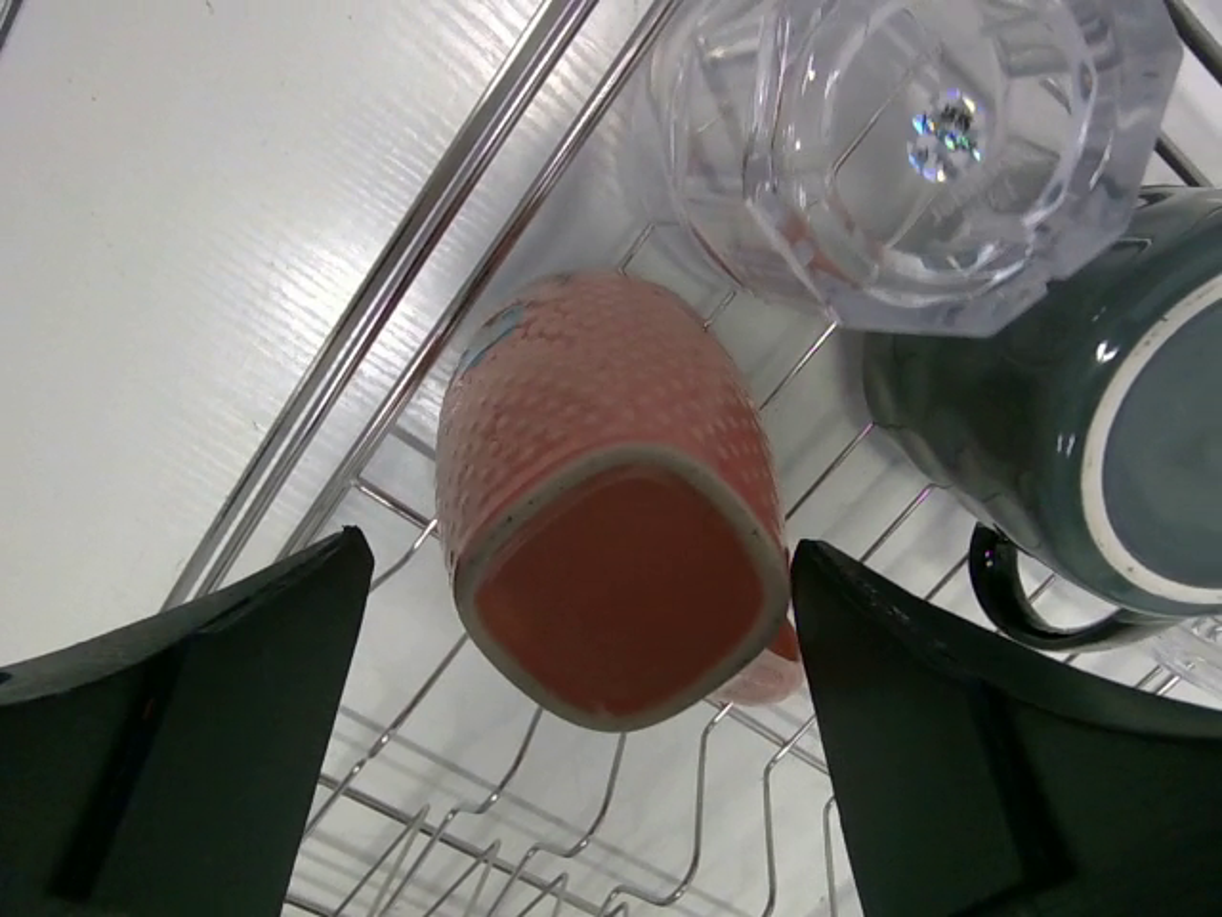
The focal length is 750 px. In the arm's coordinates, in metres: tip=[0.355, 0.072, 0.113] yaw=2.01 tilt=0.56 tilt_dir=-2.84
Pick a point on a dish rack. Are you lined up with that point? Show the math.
Dish rack: at (464, 803)
Where the gripper would land: (578, 552)
Offset right in the picture ≈ -0.042 m
Offset up in the picture ≈ -0.166 m
Picture right, in the arm's axes = (cos(yaw), sin(yaw)) = (cos(2.01), sin(2.01)) = (-0.425, 0.905)
Picture up, in the arm's axes = (-sin(yaw), cos(yaw)) = (-0.905, -0.425)
Move = offset right × picture right + offset up × picture up = -0.042 × (-0.425, 0.905) + (-0.166) × (-0.905, -0.425) = (0.168, 0.033) m
Goal = tip + move = (0.355, 0.072) + (0.168, 0.033) = (0.523, 0.105) m
Distance to move = √(0.168² + 0.033²) = 0.171 m
Lined up (within 0.02 m)? 0.171 ≥ 0.02, so no
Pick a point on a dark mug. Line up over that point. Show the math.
Dark mug: at (1072, 428)
Where the gripper would land: (578, 552)
Offset right in the picture ≈ 0.091 m
Offset up in the picture ≈ 0.028 m
Picture right, in the arm's axes = (cos(yaw), sin(yaw)) = (cos(2.01), sin(2.01)) = (-0.425, 0.905)
Picture up, in the arm's axes = (-sin(yaw), cos(yaw)) = (-0.905, -0.425)
Move = offset right × picture right + offset up × picture up = 0.091 × (-0.425, 0.905) + 0.028 × (-0.905, -0.425) = (-0.064, 0.070) m
Goal = tip + move = (0.355, 0.072) + (-0.064, 0.070) = (0.291, 0.142) m
Distance to move = √((-0.064)² + 0.070²) = 0.095 m
Lined up already (within 0.02 m)? 0.095 ≥ 0.02, so no
